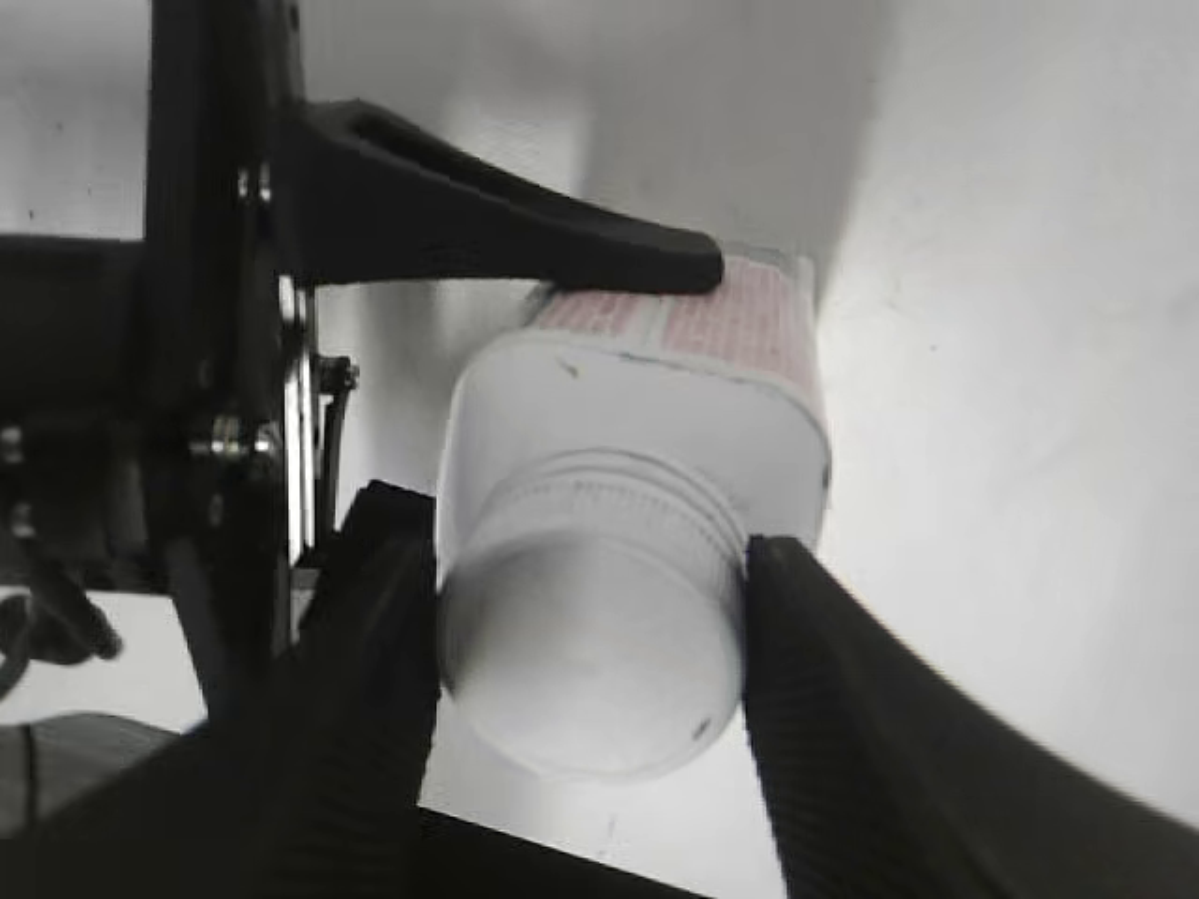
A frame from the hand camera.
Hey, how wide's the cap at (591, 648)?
1.4 inches.
